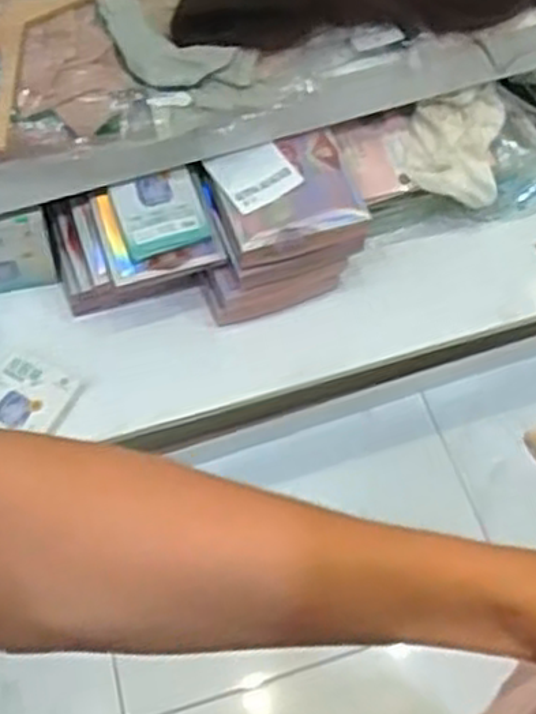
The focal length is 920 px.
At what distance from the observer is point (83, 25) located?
113.3 cm

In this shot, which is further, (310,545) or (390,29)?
(390,29)

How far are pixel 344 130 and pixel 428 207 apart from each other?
0.19m

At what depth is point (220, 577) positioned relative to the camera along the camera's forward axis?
1.245 feet

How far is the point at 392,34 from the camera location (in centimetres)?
115.4

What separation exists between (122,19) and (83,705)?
3.125 feet

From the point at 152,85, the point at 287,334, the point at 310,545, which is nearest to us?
the point at 310,545

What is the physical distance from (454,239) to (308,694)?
26.93 inches

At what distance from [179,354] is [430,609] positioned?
1.01m

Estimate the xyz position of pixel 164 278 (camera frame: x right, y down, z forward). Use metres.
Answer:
(-0.148, -0.115, 1.315)

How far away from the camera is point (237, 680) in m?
1.42

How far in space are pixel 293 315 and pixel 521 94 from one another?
472 millimetres

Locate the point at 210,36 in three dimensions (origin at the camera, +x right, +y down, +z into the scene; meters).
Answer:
(-0.075, -0.418, 1.148)

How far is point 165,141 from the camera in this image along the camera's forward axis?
3.603 feet

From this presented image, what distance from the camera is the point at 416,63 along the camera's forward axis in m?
1.17

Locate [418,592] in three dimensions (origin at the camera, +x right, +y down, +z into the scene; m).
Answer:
(0.059, 0.089, 0.386)

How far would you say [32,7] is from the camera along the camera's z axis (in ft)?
3.71

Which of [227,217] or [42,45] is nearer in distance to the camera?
[42,45]

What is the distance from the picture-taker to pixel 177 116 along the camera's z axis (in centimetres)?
109.4

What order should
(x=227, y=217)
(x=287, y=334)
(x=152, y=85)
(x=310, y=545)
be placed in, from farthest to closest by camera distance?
(x=287, y=334) → (x=227, y=217) → (x=152, y=85) → (x=310, y=545)

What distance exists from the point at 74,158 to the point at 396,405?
751 mm

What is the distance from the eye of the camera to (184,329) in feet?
4.47

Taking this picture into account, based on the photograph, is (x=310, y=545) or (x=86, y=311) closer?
(x=310, y=545)
